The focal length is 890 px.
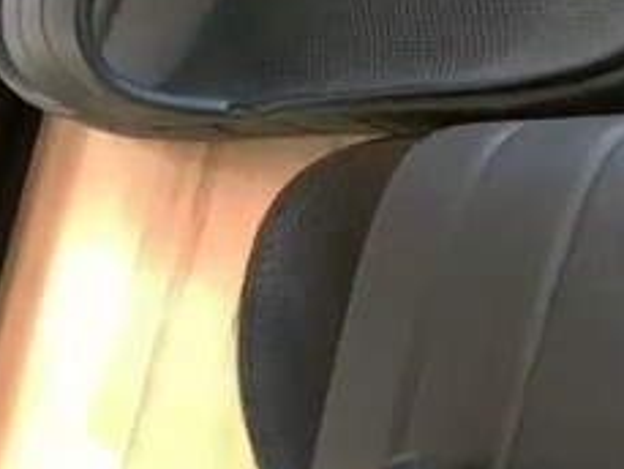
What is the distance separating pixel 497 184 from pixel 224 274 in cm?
14.6

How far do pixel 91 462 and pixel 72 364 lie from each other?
3.4 cm

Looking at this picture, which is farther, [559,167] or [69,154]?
[69,154]

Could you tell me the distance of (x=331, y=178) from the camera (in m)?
0.17

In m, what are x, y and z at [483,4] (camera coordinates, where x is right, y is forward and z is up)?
(0.032, 0.167, 0.043)

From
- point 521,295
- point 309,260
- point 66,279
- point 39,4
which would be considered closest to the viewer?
point 521,295

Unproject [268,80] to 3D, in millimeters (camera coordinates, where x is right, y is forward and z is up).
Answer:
(-9, 203, 33)

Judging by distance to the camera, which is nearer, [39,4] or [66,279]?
[39,4]

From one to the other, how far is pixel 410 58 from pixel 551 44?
0.04 m

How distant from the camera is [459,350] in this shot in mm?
107

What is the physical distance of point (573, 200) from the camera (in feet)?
0.33

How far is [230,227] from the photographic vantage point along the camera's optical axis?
25.0 cm

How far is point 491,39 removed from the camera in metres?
0.16

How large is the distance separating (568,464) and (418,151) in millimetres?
54

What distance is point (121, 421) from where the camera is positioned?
0.26 meters

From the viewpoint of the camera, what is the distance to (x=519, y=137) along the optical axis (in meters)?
0.11

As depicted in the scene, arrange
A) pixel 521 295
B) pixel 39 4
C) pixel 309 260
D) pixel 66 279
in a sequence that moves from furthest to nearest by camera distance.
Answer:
1. pixel 66 279
2. pixel 39 4
3. pixel 309 260
4. pixel 521 295

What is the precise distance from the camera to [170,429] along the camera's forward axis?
24.7 centimetres

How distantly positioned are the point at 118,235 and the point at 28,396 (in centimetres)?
6.4

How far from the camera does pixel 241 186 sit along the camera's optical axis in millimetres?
251

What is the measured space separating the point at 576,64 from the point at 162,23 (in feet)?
0.39

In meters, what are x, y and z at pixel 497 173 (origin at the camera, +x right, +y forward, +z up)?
(0.023, 0.110, 0.008)
